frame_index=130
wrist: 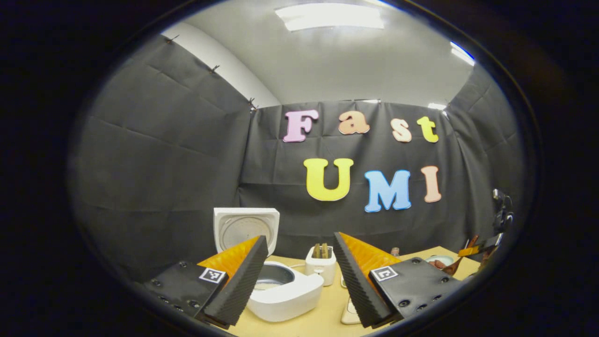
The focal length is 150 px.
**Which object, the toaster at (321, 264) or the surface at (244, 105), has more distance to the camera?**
surface at (244, 105)

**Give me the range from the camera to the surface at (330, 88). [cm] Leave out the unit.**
246.7

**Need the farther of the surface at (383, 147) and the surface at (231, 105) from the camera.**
surface at (231, 105)

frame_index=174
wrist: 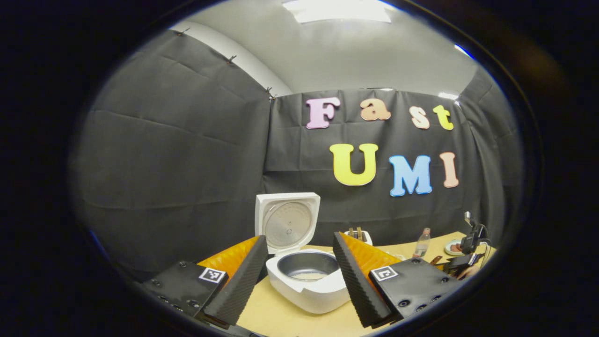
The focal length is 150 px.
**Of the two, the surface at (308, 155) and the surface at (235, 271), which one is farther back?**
surface at (308, 155)

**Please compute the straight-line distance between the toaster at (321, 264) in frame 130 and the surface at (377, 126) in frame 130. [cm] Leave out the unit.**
109.1

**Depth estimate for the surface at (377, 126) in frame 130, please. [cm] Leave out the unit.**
99.5

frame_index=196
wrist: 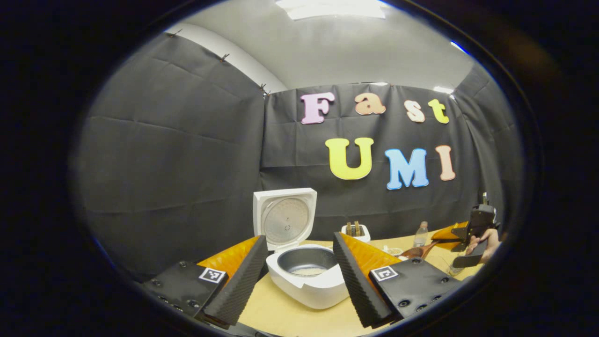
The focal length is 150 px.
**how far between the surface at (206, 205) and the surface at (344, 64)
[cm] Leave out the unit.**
300.9

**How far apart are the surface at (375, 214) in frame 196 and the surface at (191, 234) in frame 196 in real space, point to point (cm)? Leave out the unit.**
110.0

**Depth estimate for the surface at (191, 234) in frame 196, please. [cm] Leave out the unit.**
53.1

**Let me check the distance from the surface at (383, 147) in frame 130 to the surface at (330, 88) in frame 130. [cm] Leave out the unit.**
223.2

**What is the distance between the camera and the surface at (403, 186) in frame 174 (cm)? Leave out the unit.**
82.4

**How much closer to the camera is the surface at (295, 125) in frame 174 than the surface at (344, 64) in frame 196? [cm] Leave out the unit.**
78.7

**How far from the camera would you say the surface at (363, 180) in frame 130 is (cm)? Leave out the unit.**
91.8

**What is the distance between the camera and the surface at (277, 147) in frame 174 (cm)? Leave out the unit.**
118.5

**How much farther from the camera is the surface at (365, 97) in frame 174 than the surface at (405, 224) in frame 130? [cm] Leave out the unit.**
31.4

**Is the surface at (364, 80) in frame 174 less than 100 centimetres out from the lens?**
no

